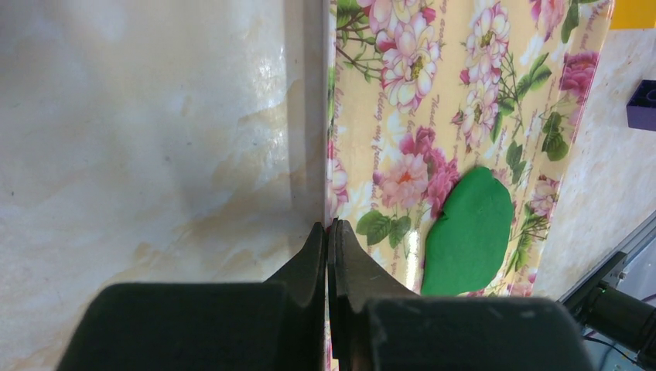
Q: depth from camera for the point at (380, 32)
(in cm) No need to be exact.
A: About 14cm.
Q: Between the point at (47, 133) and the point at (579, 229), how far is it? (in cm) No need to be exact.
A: About 45cm.
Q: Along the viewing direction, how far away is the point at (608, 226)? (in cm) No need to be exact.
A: About 42cm.
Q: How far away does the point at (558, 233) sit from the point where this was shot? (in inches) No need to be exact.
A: About 13in.
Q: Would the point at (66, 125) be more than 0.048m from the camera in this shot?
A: Yes.
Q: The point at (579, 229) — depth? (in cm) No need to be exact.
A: About 36cm.
